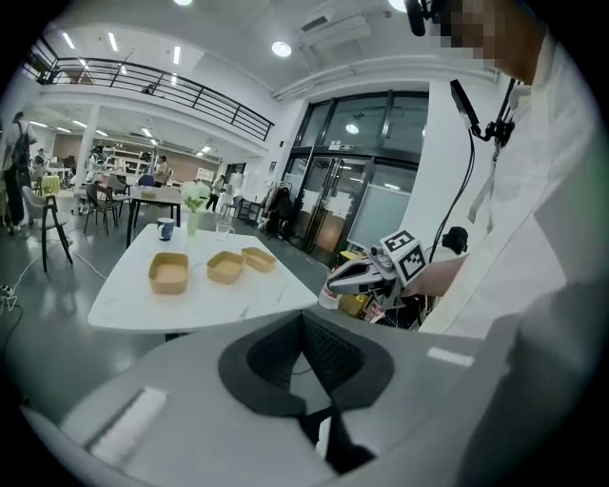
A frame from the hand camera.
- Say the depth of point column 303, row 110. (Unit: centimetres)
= 376.2
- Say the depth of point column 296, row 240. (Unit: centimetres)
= 388.4
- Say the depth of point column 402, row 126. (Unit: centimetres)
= 223.1
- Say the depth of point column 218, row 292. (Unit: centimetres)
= 39.2
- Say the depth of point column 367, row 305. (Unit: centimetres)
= 184.5
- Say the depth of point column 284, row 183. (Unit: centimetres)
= 408.9
